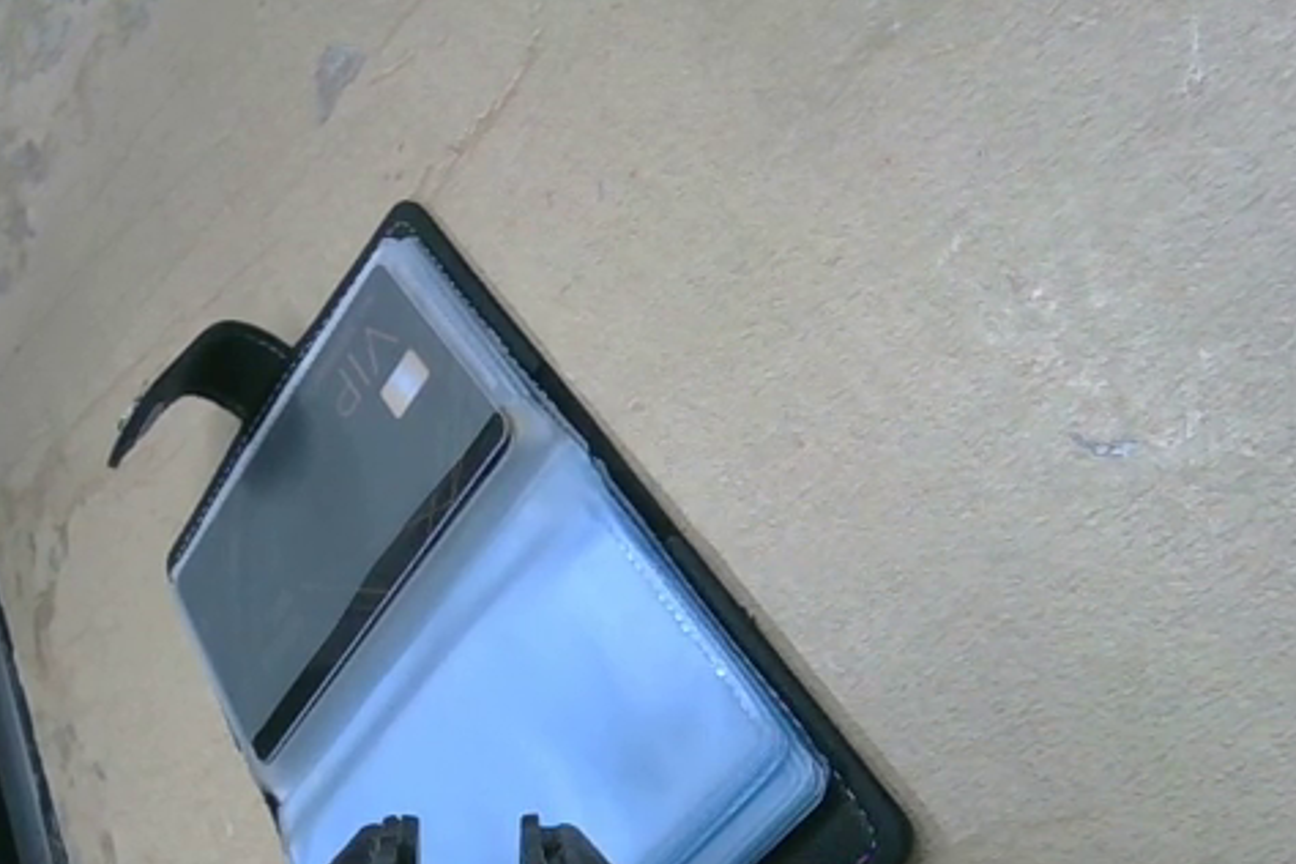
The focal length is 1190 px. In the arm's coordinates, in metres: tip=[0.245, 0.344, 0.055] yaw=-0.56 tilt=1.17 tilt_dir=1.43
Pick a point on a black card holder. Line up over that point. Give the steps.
Black card holder: pixel (838, 854)
Where the gripper would land: (641, 794)
Gap right in the image ≈ 0.028 m
Gap up in the image ≈ -0.007 m
Image right, in the arm's axes = (cos(yaw), sin(yaw)) = (cos(-0.56), sin(-0.56)) = (0.847, -0.531)
Image up, in the arm's axes = (-sin(yaw), cos(yaw)) = (0.531, 0.847)
Move = gap right × image right + gap up × image up = 0.028 × (0.847, -0.531) + (-0.007) × (0.531, 0.847) = (0.020, -0.021) m
New position = tip + move = (0.245, 0.344) + (0.020, -0.021) = (0.265, 0.323) m
Length of the move = √(0.020² + (-0.021)²) = 0.029 m
Lined up before moving (within 0.02 m)? 0.029 ≥ 0.02, so no
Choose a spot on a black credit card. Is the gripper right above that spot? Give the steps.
Black credit card: pixel (381, 444)
Where the gripper would land: (641, 794)
Gap right in the image ≈ -0.055 m
Gap up in the image ≈ 0.065 m
Image right, in the arm's axes = (cos(yaw), sin(yaw)) = (cos(-0.56), sin(-0.56)) = (0.847, -0.531)
Image up, in the arm's axes = (-sin(yaw), cos(yaw)) = (0.531, 0.847)
Move = gap right × image right + gap up × image up = -0.055 × (0.847, -0.531) + 0.065 × (0.531, 0.847) = (-0.012, 0.084) m
New position = tip + move = (0.245, 0.344) + (-0.012, 0.084) = (0.233, 0.428) m
Length of the move = √((-0.012)² + 0.084²) = 0.085 m
Lined up (within 0.02 m)? 0.085 ≥ 0.02, so no
